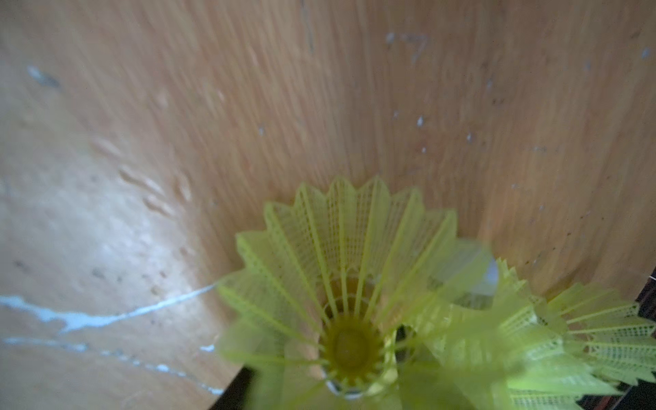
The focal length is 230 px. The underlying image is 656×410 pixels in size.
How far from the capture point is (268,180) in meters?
0.072

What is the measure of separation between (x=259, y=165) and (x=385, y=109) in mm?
45

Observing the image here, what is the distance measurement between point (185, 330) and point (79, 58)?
0.080 metres

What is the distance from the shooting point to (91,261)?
0.065 metres

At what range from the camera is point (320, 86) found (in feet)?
0.220

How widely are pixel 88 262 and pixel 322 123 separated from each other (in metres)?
0.076

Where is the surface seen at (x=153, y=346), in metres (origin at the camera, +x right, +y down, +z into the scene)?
(-0.064, 0.047, 0.082)

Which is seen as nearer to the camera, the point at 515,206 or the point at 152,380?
the point at 152,380

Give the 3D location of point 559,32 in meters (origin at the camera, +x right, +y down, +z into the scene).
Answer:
(0.089, -0.064, 0.090)

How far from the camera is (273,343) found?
0.282ft

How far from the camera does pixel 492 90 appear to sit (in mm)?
89

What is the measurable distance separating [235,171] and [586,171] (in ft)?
0.628

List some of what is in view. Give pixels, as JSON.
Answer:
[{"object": "shuttlecock skirt", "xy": [340, 248]}]

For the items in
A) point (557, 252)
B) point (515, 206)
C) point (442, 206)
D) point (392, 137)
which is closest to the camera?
point (392, 137)

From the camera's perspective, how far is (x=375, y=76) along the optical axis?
71 millimetres

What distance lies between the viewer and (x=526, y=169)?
0.115 m

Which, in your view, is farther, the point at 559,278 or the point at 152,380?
the point at 559,278

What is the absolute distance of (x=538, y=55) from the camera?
0.090m
